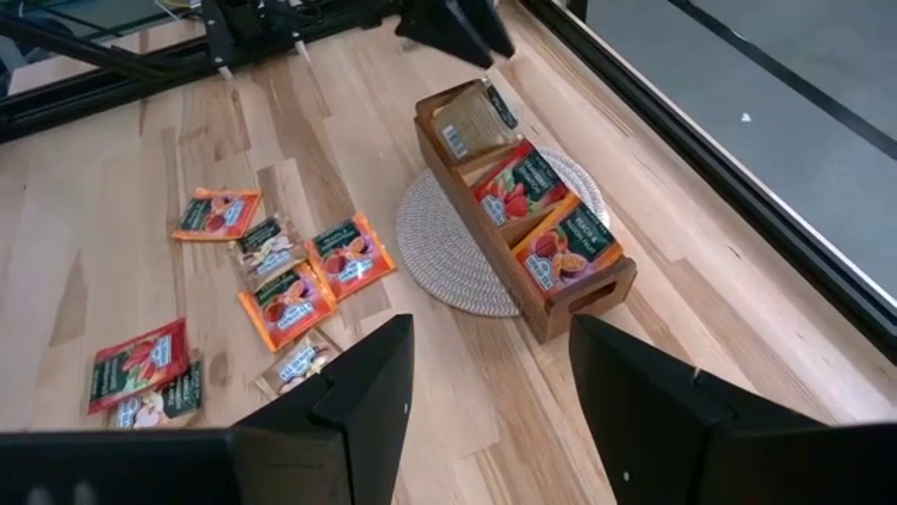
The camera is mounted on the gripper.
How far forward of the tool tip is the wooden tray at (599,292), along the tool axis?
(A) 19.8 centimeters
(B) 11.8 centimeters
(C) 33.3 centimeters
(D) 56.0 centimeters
A
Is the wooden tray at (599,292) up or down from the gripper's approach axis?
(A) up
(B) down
B
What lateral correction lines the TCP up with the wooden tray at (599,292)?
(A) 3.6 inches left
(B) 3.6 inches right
B
